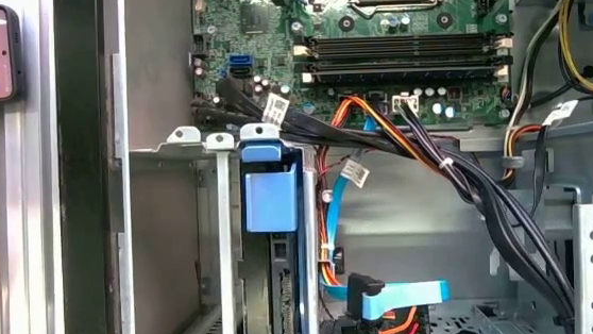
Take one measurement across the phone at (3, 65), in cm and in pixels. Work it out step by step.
True size ≈ 7.7 cm
Edge pixels: (3, 5), (3, 100)
Apparent size = 100 - 5 = 95 px
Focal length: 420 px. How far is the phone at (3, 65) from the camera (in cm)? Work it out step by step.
Distance from the camera = focal length × true size / apparent size = 420 × 7.7 / 95 = 34.0 cm
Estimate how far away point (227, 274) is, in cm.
19.2
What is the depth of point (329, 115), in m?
0.33
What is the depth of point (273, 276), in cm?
19.4
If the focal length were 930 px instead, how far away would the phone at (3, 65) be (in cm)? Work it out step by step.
Distance from the camera = focal length × true size / apparent size = 930 × 7.7 / 95 = 75.4 cm
